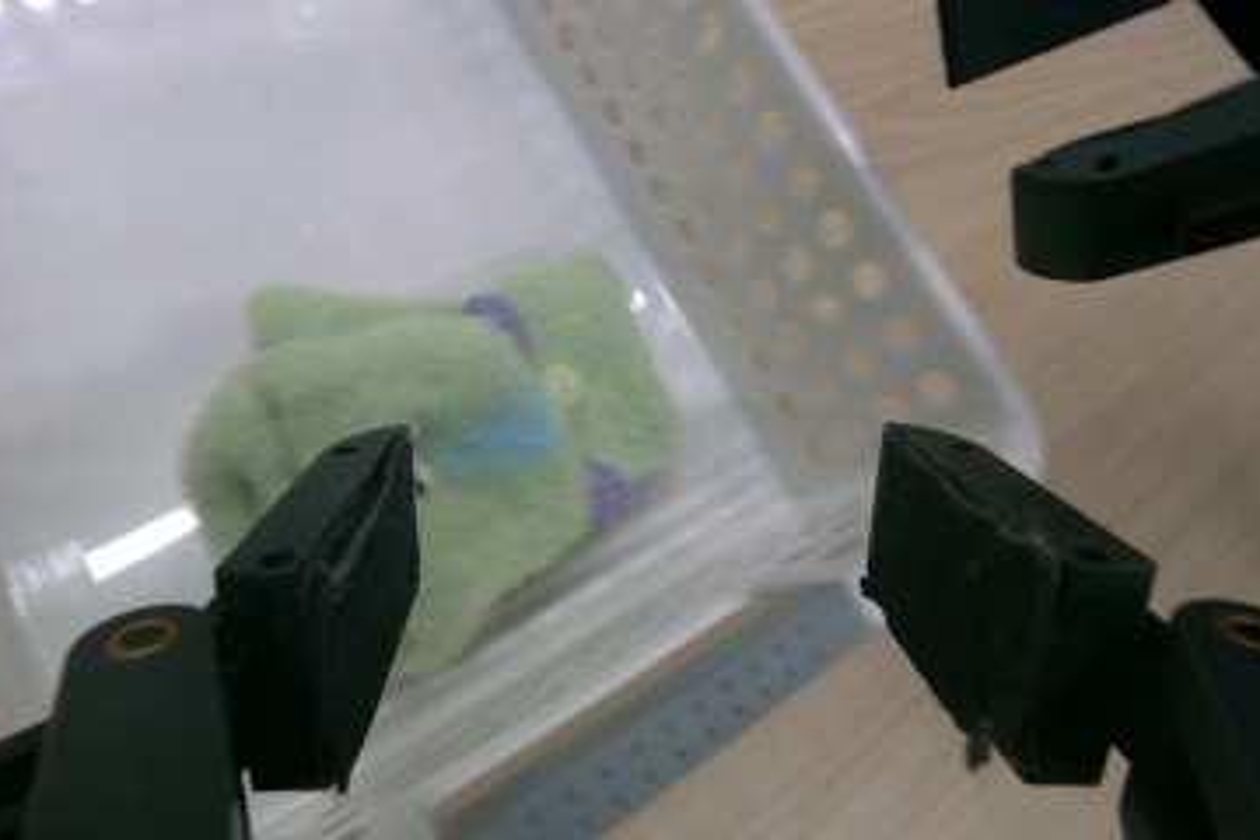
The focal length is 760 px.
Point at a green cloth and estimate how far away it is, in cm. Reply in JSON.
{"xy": [512, 372], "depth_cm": 16.7}
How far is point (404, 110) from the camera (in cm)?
23.7
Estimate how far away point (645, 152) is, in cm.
22.9
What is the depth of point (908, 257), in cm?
16.8
